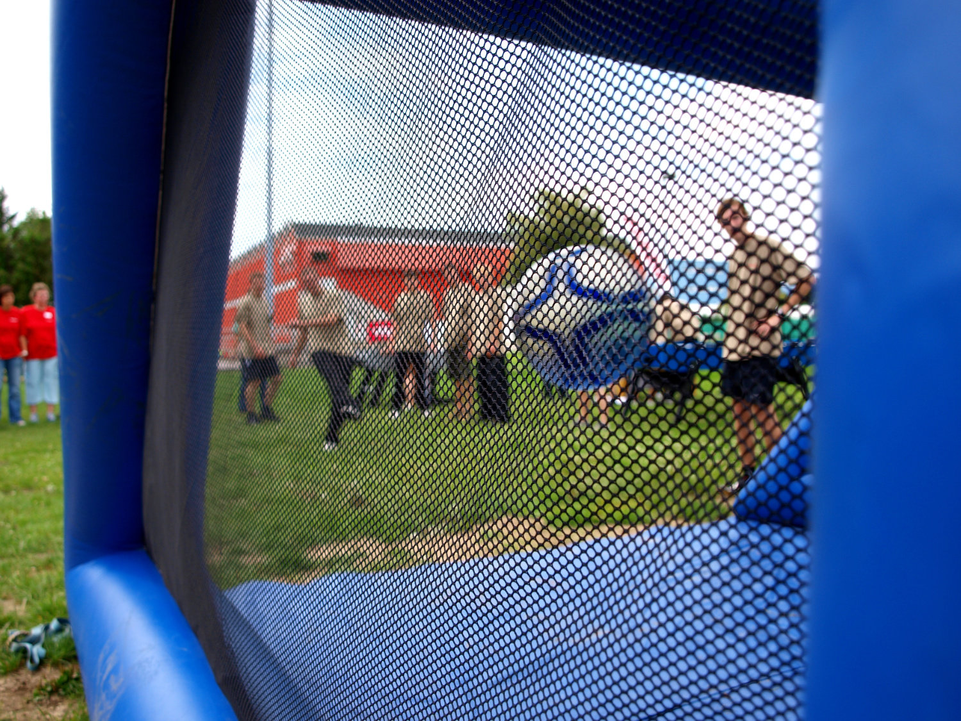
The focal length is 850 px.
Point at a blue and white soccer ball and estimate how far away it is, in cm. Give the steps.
Location: (582, 316)
Edges: (573, 388), (592, 245)
Size in pixels = sqrt((592 - 573)^2 + (388 - 245)^2) = 144 px
Real size ≈ 22.0 cm
Distance = focal length * real size / size in pixels = 850 * 22.0 / 144 = 129.9 cm
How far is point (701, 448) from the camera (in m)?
1.108
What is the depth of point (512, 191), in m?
1.406
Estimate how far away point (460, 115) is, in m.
1.529
